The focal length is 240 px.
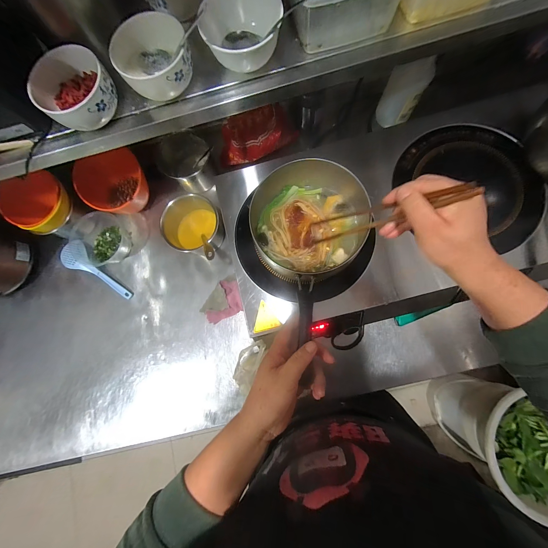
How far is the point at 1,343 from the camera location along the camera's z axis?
63.3 cm

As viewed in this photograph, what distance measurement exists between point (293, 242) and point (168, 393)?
492 mm

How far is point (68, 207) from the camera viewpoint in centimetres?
58.8

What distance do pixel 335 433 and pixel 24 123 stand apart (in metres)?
0.64

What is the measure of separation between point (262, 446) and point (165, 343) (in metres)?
0.41

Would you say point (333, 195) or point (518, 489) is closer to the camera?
point (333, 195)

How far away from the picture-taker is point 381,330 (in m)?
0.57

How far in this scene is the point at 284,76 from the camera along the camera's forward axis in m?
0.38

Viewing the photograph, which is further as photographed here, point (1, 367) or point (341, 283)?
point (1, 367)

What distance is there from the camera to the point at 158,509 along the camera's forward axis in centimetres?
27.0

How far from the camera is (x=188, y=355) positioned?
23.65 inches

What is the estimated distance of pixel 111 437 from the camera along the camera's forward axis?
0.58 meters

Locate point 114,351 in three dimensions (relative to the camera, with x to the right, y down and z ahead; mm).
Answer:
(-412, 200, 614)

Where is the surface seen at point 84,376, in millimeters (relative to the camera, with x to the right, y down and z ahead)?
(-482, 261, 603)

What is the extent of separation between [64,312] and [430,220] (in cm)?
84.9

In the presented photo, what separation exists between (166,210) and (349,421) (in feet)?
1.85

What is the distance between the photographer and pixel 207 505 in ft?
0.88

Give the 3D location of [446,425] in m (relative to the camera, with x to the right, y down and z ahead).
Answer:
(0.782, 0.686, 1.077)

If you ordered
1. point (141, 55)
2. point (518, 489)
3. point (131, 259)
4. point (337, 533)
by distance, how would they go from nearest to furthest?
1. point (337, 533)
2. point (141, 55)
3. point (131, 259)
4. point (518, 489)

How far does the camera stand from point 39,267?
2.194 ft

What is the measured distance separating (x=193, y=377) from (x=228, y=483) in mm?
361

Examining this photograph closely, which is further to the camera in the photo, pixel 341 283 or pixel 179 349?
pixel 179 349

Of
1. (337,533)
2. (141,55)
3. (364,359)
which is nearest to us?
(337,533)
